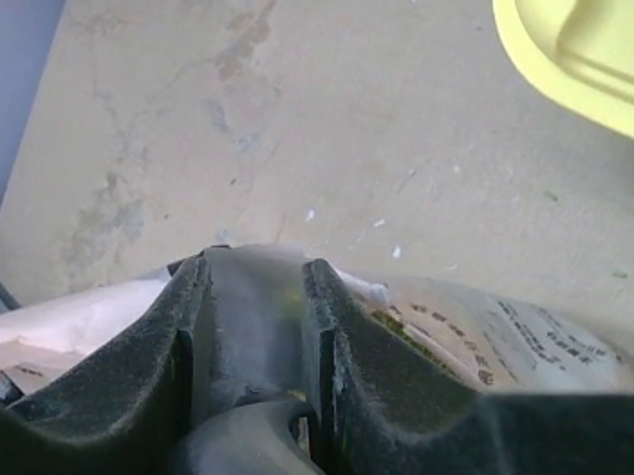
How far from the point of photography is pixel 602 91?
0.903 ft

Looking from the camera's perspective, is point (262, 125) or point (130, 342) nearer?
point (130, 342)

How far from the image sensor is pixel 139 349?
0.308 ft

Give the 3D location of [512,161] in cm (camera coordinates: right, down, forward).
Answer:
(10.4, -4.1, 38.7)

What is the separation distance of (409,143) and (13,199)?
488 millimetres

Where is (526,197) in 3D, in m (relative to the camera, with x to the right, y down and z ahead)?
(0.109, -0.021, 0.381)

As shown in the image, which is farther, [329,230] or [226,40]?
[226,40]

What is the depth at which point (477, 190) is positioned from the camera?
1.307ft

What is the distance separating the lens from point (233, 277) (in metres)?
0.142

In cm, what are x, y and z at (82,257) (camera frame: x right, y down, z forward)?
(-21.6, 1.8, 63.9)

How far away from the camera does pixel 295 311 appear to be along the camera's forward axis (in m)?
0.138

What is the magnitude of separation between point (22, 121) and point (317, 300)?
0.733m

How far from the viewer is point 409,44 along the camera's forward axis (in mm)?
434

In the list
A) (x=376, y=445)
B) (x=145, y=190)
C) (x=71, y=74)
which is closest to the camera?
(x=376, y=445)

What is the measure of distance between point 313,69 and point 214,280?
0.364 metres

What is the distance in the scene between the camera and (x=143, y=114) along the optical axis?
599mm

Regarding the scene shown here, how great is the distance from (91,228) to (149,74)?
0.491 ft

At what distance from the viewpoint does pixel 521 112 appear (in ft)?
1.265

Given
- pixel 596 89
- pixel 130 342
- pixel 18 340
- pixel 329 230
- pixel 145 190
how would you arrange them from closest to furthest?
pixel 130 342
pixel 18 340
pixel 596 89
pixel 329 230
pixel 145 190

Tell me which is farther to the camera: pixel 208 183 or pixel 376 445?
pixel 208 183

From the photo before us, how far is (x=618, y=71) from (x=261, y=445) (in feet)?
0.767

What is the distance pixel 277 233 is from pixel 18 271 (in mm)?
359

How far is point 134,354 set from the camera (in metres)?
0.092
